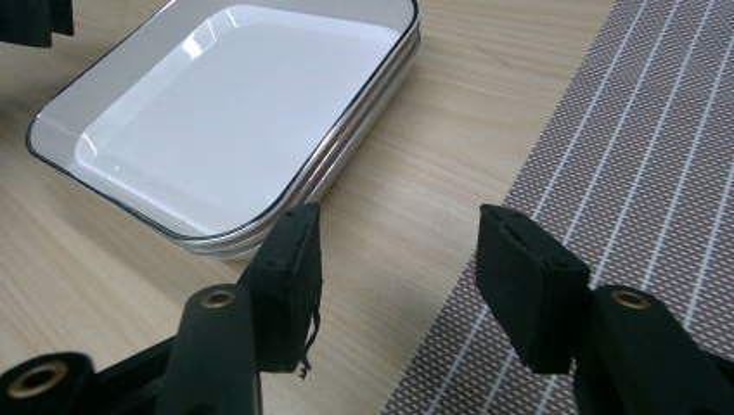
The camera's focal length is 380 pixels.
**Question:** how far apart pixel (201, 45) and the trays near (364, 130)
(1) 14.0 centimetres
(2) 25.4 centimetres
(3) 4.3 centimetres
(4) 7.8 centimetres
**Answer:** 1

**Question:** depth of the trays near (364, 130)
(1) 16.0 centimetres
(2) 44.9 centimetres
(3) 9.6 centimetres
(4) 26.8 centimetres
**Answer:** 1

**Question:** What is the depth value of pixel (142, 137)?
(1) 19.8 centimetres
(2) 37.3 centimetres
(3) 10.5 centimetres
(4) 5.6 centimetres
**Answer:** 1

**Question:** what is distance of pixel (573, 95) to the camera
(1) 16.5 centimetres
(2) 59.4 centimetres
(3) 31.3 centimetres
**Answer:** 1

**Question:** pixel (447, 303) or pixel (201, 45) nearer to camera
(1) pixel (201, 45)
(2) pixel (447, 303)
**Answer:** 2

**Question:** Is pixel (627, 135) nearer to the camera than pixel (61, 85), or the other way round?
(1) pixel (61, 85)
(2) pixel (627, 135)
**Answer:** 2

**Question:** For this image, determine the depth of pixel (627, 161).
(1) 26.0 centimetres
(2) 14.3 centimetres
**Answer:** 2

